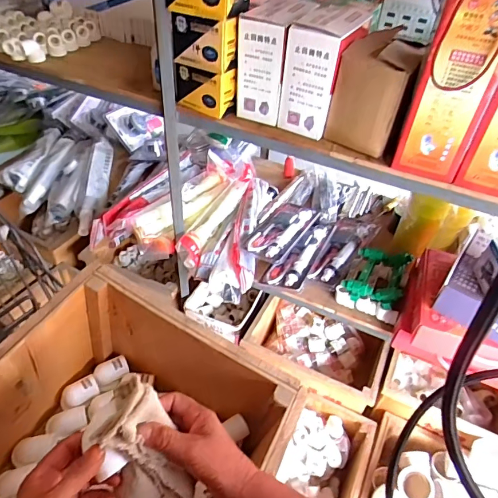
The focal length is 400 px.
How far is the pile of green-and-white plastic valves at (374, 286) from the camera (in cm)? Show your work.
Opposite edges: (406, 253), (385, 323)
True size ≈ 20.5 cm
Apparent size = sqrt((406 - 385)^2 + (323 - 253)^2) = 73 px
Distance = focal length * true size / apparent size = 400 * 20.5 / 73 = 112.3 cm
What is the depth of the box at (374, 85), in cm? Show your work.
Opposite edges: (398, 26), (358, 153)
True size ≈ 24.8 cm
Apparent size = sqrt((398 - 358)^2 + (153 - 26)^2) = 133 px
Distance = focal length * true size / apparent size = 400 * 24.8 / 133 = 74.6 cm
